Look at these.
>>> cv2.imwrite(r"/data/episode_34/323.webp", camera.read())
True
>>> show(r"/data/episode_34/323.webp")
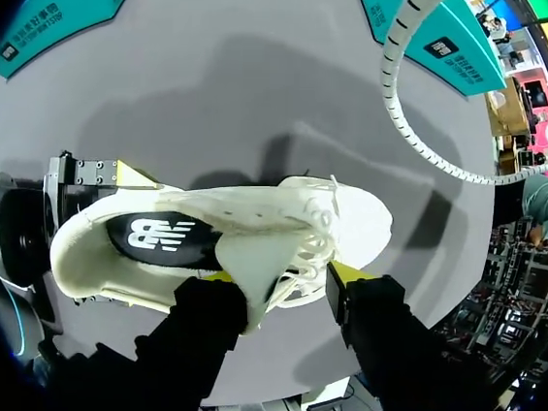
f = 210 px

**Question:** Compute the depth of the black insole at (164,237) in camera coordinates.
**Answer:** Around 14.8 centimetres.

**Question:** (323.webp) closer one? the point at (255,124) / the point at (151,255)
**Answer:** The point at (151,255).

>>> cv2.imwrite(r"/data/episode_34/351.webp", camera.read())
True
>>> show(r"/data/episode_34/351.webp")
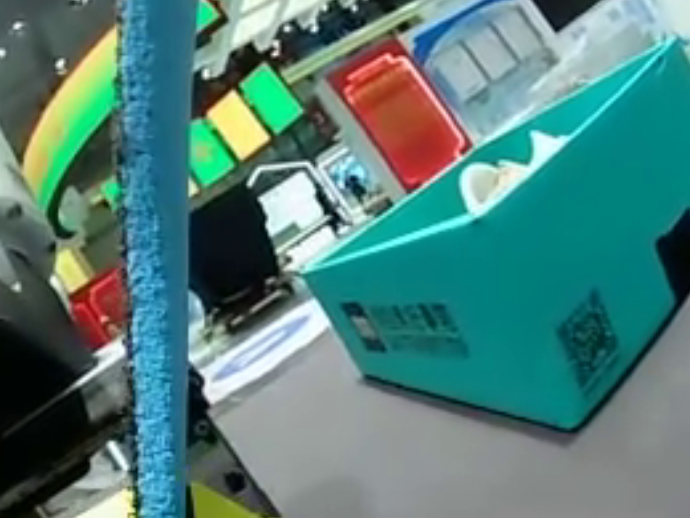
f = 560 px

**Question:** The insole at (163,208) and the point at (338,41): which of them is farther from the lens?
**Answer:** The point at (338,41).

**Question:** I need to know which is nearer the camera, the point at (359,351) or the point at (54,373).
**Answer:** The point at (54,373).

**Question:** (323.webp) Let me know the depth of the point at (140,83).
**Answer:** Around 15.7 centimetres.

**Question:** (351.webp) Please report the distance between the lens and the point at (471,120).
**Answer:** Around 776.7 centimetres.

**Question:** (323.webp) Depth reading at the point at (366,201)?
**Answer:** Around 17.4 centimetres.

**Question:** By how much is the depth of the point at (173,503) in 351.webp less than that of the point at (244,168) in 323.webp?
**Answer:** 12.9 centimetres.

